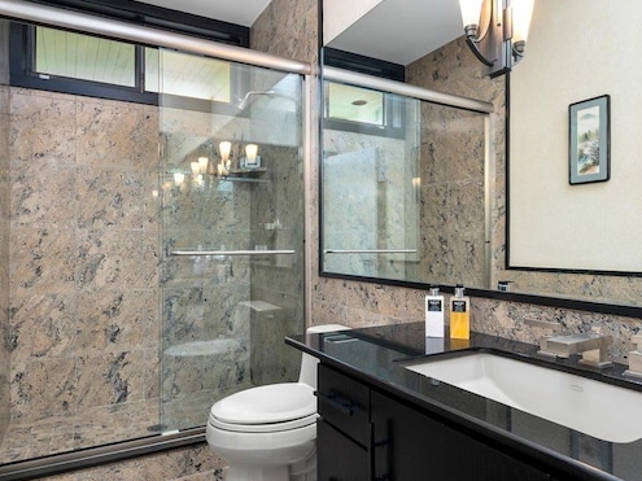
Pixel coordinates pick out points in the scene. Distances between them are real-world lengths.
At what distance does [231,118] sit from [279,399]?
1.50 m

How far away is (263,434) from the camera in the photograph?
5.44 ft

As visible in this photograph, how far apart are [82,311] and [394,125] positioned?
231 cm

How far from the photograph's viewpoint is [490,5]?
1.49 meters

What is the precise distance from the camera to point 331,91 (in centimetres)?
244

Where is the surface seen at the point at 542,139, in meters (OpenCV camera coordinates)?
(0.66, -0.30, 1.37)

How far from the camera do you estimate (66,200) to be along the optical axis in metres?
2.88

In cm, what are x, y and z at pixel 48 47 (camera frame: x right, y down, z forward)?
(-171, -121, 281)

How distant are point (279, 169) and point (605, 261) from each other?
1764 millimetres

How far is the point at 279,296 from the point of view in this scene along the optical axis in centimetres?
264

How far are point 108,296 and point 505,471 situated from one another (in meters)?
2.85

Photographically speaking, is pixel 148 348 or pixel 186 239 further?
pixel 148 348

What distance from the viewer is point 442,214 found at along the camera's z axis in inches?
67.9

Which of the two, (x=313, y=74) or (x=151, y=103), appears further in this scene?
(x=151, y=103)

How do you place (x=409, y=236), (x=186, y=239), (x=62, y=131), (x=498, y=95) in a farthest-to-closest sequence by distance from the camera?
(x=62, y=131) → (x=186, y=239) → (x=409, y=236) → (x=498, y=95)

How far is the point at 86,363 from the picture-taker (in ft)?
9.59

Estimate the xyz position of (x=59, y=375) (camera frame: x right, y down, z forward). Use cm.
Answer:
(-167, 86, 284)

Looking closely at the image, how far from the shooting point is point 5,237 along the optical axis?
8.40 feet

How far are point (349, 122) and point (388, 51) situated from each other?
1.46 feet

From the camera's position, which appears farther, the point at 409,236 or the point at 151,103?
the point at 151,103

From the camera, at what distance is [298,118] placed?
261 cm

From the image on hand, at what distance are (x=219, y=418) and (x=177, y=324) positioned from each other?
88 centimetres

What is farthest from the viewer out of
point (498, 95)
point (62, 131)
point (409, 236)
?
point (62, 131)
